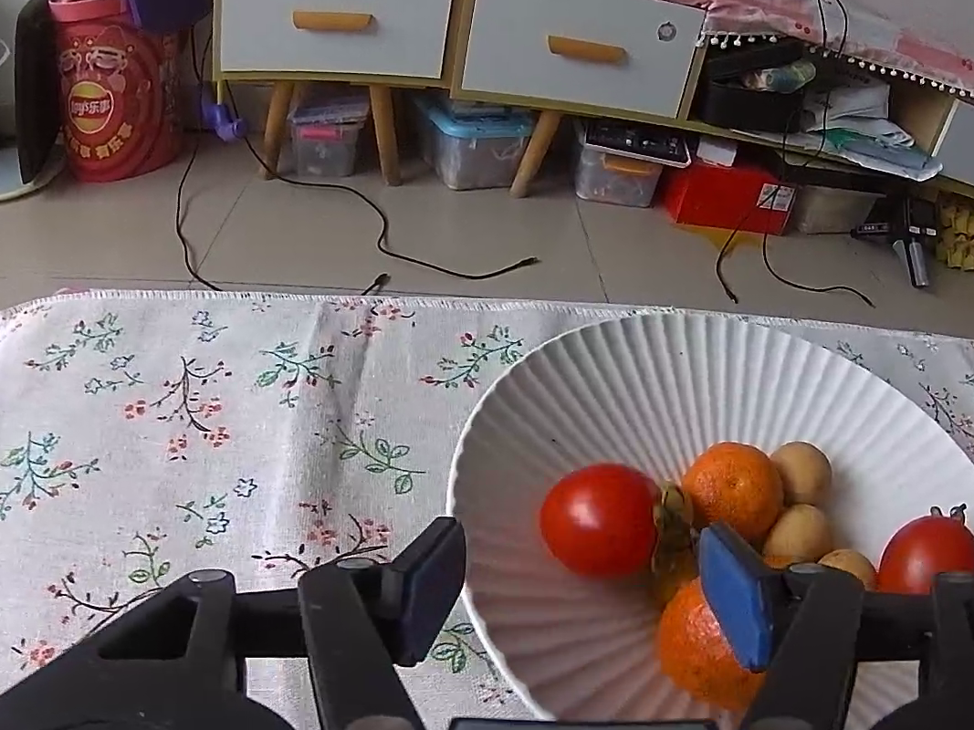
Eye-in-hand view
Q1. Perspective aside, which is smaller, the red tomato near (x=594, y=510) or the red bucket near (x=118, y=73)?
A1. The red tomato

Q2. Toward the white ribbed plate near (x=645, y=391), how far does the red bucket near (x=118, y=73) need to go in each camera direction: left/right, up/down, forward/back?
A2. Right by 0.802 meters; down by 0.517 meters; back by 0.587 meters

Q3. To head to the red bucket near (x=118, y=73), should the red tomato near (x=594, y=510) move down or up in the image?
A3. Up

Q4. Going by the photo, to move the red tomato near (x=594, y=510) to where the red bucket near (x=118, y=73) is, would you go right or left?
A4. Left

Q5. For the red bucket near (x=118, y=73) to reach the red tomato near (x=594, y=510), which depth direction relative to the camera is needed: farther or closer?
A5. Closer

